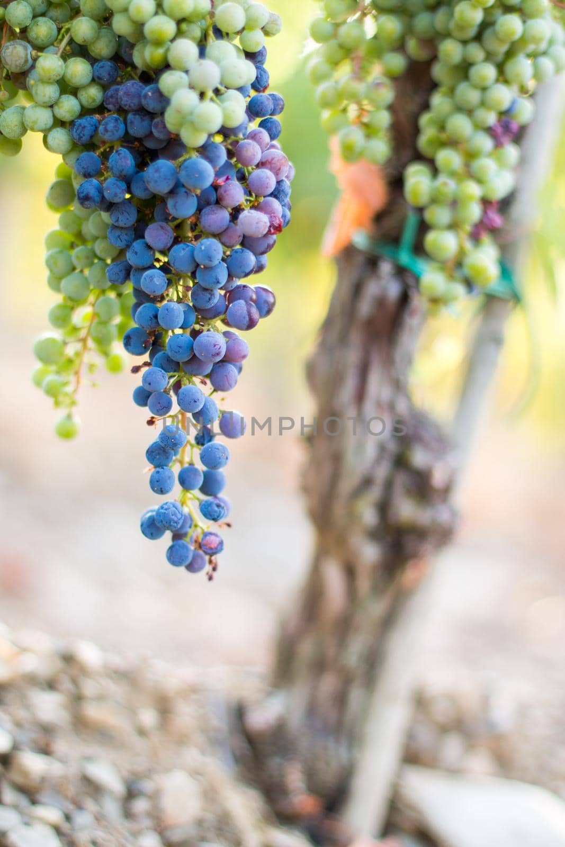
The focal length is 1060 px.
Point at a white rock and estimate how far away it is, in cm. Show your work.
Pixel: (178, 799)
Endpoints: (175, 770), (180, 826)
Apparent size = √((180 − 175)² + (826 − 770)²) = 56 px
Real size ≈ 3.9 cm
Depth = focal length × real size / apparent size = 1060 × 3.9 / 56 = 73.8 cm
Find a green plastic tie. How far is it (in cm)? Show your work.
Pixel: (422, 262)
Endpoints: (354, 233), (518, 289)
Apparent size = √((518 − 354)² + (289 − 233)²) = 173 px
Real size ≈ 12.2 cm
Depth = focal length × real size / apparent size = 1060 × 12.2 / 173 = 74.8 cm
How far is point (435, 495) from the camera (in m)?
0.787
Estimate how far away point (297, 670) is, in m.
0.880
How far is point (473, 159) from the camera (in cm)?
66.2
